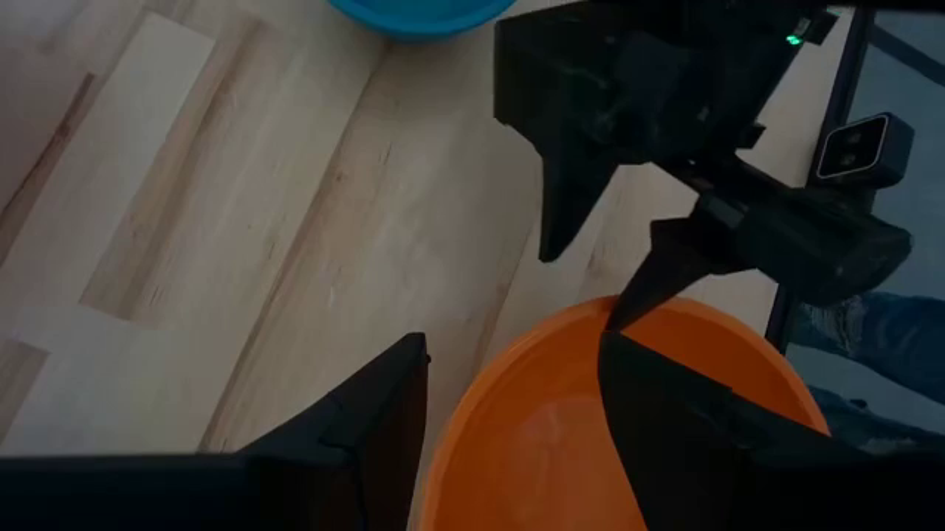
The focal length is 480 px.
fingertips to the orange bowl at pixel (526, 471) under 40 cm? yes
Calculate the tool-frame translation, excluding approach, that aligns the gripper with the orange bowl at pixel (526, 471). 2.2 cm to the right, 17.3 cm down
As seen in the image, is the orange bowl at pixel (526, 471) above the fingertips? no
